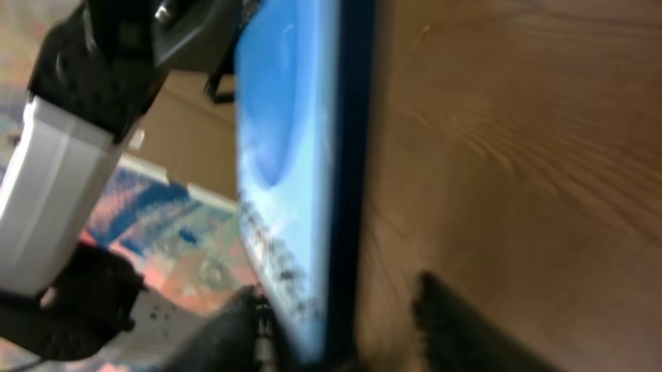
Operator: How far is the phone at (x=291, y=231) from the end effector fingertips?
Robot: Roughly 0.038m
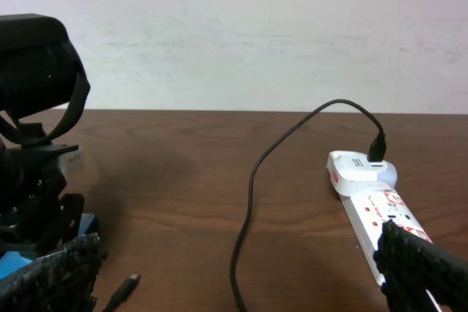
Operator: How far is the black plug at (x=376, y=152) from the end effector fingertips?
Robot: Roughly 0.282m
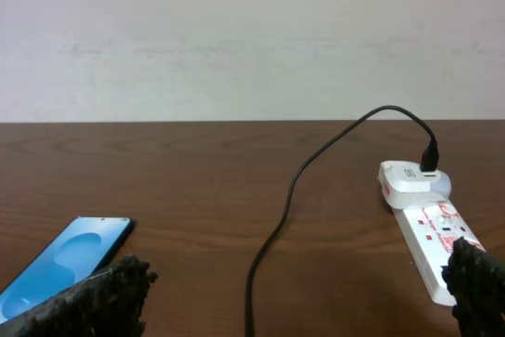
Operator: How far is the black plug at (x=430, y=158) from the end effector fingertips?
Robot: Roughly 0.286m
